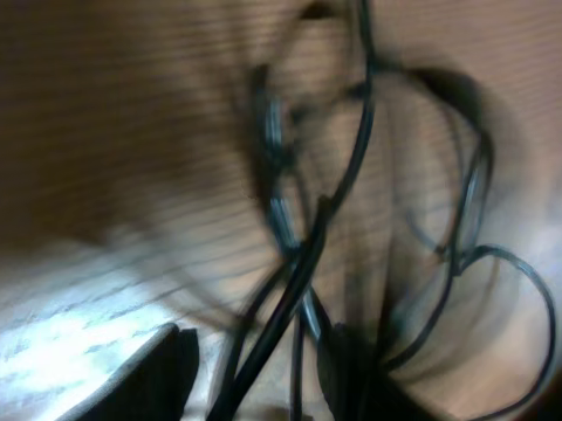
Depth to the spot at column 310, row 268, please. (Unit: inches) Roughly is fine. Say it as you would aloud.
seven inches
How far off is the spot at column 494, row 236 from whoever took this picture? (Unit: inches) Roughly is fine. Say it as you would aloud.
ten inches
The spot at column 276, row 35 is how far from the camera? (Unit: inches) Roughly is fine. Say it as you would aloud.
six inches
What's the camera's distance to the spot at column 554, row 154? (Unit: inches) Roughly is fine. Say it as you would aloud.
eleven inches
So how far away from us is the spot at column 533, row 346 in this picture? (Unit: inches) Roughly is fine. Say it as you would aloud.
twelve inches
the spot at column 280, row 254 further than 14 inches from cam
no
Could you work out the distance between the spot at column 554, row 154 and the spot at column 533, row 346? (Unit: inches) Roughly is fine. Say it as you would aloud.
six inches
